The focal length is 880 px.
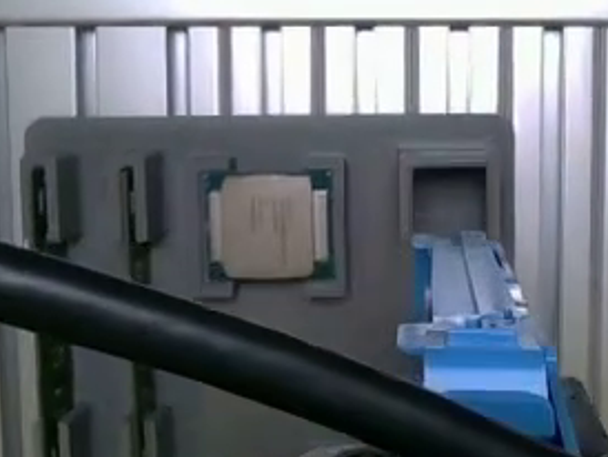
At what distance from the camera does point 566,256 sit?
368 mm

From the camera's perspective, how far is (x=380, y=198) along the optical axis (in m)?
0.37

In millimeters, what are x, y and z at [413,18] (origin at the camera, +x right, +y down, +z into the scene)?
(47, -89, 365)

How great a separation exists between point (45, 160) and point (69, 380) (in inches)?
3.83

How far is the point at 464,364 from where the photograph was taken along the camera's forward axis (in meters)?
0.13

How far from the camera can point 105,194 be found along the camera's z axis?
0.38 metres

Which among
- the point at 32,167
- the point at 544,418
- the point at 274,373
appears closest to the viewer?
the point at 274,373

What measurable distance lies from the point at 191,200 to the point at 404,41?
0.11m

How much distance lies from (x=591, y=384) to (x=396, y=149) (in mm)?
135

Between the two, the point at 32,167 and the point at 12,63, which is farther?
the point at 12,63

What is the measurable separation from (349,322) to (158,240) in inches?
3.46

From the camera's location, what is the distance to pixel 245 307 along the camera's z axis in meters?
0.38

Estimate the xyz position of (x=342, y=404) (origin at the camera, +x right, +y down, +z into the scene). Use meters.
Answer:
(0.004, 0.016, 0.081)

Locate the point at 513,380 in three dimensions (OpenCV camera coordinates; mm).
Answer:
(30, 22, 123)

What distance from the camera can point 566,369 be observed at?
37.5 centimetres

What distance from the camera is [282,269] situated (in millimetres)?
362

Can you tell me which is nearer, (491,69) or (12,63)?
(491,69)

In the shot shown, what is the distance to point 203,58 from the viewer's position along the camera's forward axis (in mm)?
377

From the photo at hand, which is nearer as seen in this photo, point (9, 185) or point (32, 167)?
point (32, 167)

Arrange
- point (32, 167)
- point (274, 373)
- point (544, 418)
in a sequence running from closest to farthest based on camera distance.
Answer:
point (274, 373), point (544, 418), point (32, 167)

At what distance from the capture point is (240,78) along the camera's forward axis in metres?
0.38

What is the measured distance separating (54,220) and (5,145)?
54 mm

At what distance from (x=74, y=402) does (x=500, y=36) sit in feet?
0.79
